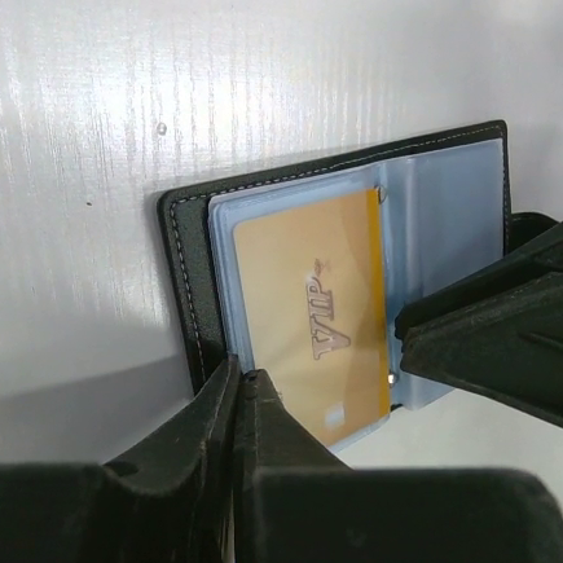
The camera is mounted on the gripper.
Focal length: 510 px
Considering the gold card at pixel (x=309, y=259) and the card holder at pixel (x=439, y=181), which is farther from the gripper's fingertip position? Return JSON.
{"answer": "card holder"}
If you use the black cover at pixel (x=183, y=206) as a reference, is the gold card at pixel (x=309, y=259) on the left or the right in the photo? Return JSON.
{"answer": "right"}
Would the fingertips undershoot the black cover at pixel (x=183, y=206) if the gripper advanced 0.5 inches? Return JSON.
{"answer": true}
